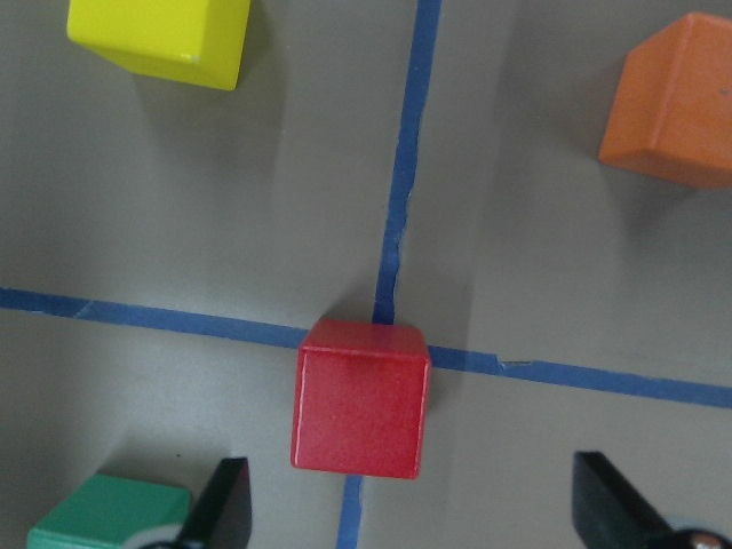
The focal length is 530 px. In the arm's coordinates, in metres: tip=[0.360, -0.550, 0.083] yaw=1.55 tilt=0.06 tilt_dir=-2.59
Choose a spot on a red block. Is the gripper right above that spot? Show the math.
Red block: at (361, 372)
Where the gripper would land: (404, 424)
Gap right in the picture ≈ -0.015 m
Gap up in the picture ≈ 0.021 m
Picture right, in the arm's axes = (cos(yaw), sin(yaw)) = (cos(1.55), sin(1.55)) = (0.021, 1.000)
Picture up, in the arm's axes = (-sin(yaw), cos(yaw)) = (-1.000, 0.021)
Move = gap right · picture right + gap up · picture up = -0.015 · (0.021, 1.000) + 0.021 · (-1.000, 0.021) = (-0.021, -0.015) m
Target = tip + move = (0.360, -0.550) + (-0.021, -0.015) = (0.339, -0.565) m
Length of the move = √((-0.021)² + (-0.015)²) = 0.026 m
Lined up (within 0.02 m)? 0.026 ≥ 0.02, so no
